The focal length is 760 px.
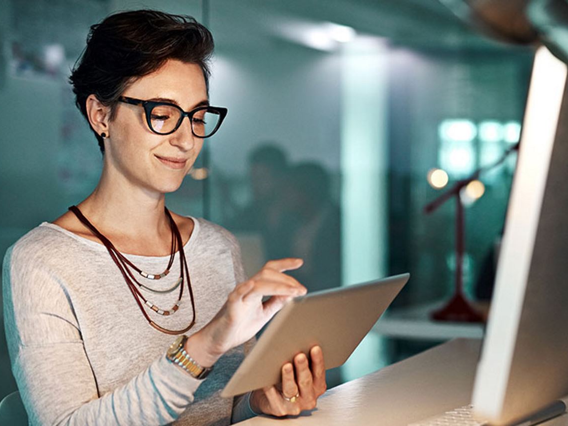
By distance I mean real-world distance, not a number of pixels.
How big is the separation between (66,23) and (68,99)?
0.79 feet

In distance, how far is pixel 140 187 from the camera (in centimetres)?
142

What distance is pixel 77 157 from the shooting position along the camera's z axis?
95.1 inches

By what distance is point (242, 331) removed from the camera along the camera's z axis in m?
1.03

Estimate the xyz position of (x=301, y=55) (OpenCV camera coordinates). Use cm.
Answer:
(9, -83, 400)

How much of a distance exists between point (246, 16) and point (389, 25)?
176 centimetres

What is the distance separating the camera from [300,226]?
3.92 m

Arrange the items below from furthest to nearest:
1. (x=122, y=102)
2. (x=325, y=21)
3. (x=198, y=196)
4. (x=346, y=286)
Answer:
1. (x=325, y=21)
2. (x=198, y=196)
3. (x=122, y=102)
4. (x=346, y=286)

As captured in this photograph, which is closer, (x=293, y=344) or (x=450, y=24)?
(x=293, y=344)

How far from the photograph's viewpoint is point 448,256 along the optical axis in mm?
5042

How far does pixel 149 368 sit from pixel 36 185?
139 centimetres

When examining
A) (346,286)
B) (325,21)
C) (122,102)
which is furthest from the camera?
(325,21)

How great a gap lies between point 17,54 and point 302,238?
6.60 ft

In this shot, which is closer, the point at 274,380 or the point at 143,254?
the point at 274,380

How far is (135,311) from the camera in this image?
1362 mm

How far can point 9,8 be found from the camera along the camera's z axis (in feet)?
7.32

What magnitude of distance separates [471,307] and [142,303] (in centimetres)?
207

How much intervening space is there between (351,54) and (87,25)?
2.41 meters

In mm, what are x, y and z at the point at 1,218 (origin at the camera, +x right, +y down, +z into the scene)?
(-842, 16, 2251)

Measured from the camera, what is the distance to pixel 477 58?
5.04 meters

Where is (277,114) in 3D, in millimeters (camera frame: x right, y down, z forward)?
(-32, -488, 3732)

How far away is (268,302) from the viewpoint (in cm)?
104
